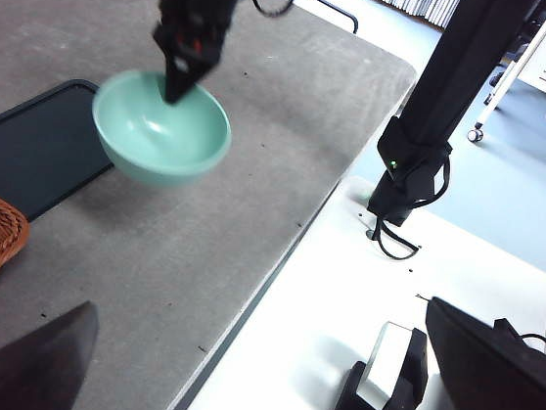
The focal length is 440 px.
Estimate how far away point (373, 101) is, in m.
0.875
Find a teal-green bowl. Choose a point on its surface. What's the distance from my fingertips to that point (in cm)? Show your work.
Where the fingertips would meet: at (267, 311), depth ≈ 12.3 cm
Teal-green bowl: at (163, 145), depth ≈ 51.4 cm
Ahead = object depth - fingertip depth = 51.4 - 12.3 = 39.1 cm
Right of the fingertips ≈ -11.7 cm
Down from the fingertips ≈ -9.9 cm
Distance = sqrt(ahead^2 + right^2 + down^2) = sqrt(39.1^2 + (-11.7)^2 + (-9.9)^2) = 42.0 cm
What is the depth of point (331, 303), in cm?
52.5
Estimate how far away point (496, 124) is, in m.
2.533
